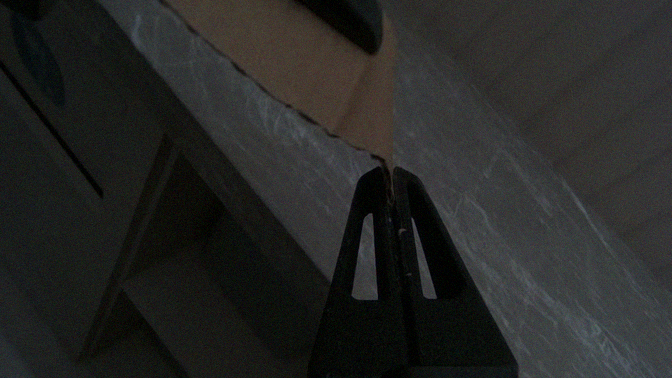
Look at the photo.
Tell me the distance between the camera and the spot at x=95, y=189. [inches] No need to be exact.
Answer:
20 in.
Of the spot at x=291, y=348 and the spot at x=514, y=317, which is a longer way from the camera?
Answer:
The spot at x=291, y=348.
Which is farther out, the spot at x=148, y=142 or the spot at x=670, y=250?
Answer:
The spot at x=670, y=250.
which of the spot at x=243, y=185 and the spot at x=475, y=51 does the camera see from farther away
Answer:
The spot at x=475, y=51.
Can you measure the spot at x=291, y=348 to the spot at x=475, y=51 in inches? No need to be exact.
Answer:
21 in.
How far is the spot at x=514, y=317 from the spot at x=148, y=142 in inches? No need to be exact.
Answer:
14 in.
